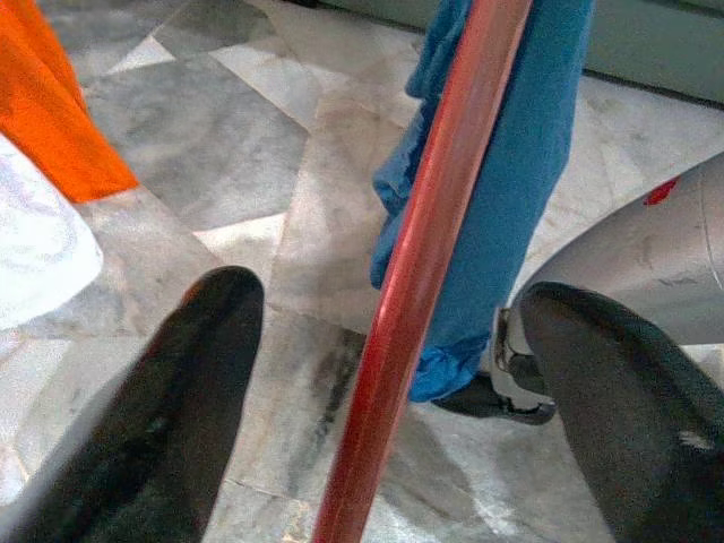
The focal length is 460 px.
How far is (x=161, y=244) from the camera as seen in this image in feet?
2.671

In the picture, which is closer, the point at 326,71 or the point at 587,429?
the point at 587,429

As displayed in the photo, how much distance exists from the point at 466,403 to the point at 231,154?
25.06 inches

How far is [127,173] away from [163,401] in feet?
2.888

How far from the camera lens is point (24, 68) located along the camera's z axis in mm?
604

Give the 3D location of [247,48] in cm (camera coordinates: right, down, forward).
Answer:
(-26.7, -50.4, 101.6)

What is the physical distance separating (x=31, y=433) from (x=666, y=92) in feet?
4.441

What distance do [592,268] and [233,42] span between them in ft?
3.299

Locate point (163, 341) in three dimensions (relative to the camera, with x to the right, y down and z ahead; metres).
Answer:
(-0.031, 0.010, 0.069)

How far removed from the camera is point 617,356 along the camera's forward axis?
0.236 ft

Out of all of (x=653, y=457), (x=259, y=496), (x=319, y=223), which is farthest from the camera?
(x=319, y=223)

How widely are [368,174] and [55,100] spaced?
1.679 ft

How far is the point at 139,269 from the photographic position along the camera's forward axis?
0.794m

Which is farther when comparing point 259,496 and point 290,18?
point 290,18

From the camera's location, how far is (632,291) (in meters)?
0.256

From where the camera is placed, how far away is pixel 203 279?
0.093 metres

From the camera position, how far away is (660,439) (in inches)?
2.46

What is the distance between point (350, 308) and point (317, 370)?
0.117 meters

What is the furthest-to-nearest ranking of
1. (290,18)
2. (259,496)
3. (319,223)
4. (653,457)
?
(290,18) → (319,223) → (259,496) → (653,457)

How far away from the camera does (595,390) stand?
7.8 centimetres

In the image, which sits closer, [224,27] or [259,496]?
[259,496]

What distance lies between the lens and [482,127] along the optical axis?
103 millimetres

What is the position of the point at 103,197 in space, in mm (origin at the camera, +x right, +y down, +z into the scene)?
(-490, -140, 845)
